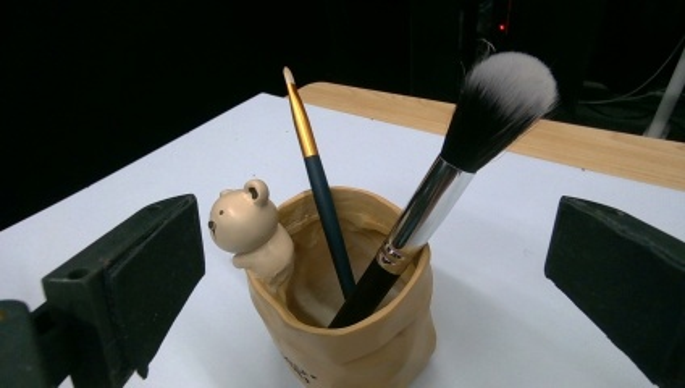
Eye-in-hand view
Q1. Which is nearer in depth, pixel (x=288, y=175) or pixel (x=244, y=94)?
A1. pixel (x=288, y=175)

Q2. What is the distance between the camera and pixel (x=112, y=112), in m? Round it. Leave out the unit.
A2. 1.0

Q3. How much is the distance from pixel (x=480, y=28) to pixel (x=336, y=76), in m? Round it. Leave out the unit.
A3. 0.7

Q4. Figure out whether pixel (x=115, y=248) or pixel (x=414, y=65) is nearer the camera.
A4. pixel (x=115, y=248)

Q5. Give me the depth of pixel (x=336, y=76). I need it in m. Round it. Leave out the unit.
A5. 1.5

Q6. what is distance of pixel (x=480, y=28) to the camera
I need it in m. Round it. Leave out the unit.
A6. 1.6

